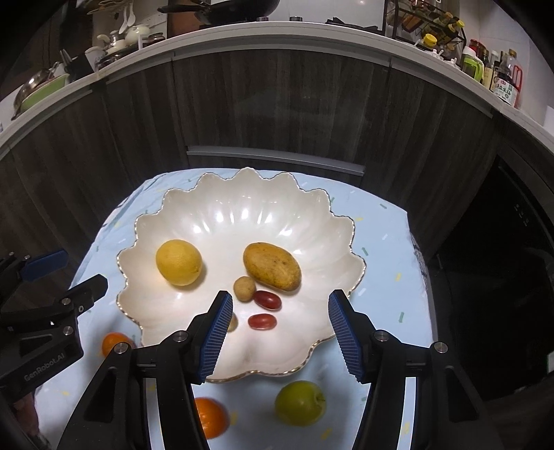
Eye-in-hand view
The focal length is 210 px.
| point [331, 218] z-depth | 27 centimetres |
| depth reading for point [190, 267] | 23 centimetres |
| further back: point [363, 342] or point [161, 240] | Point [161, 240] |
